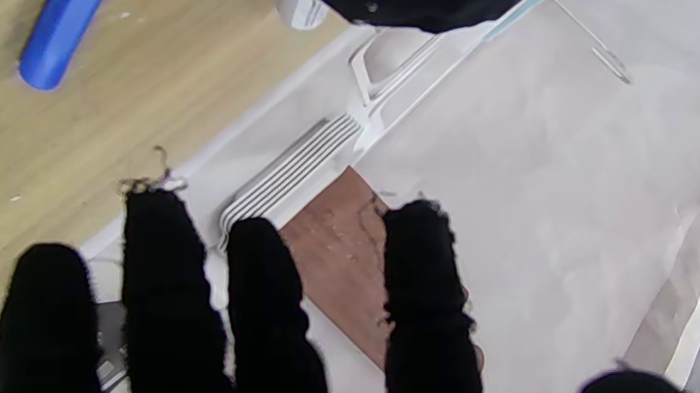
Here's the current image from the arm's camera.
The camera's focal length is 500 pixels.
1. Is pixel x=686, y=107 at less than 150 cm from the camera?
yep
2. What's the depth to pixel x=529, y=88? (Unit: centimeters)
83.8 cm
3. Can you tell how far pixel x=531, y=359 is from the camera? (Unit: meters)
0.736 m
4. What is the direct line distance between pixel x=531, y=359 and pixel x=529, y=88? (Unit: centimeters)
43.3 cm
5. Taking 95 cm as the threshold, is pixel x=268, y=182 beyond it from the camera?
nope
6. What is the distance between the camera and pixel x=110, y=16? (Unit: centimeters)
20.3 cm
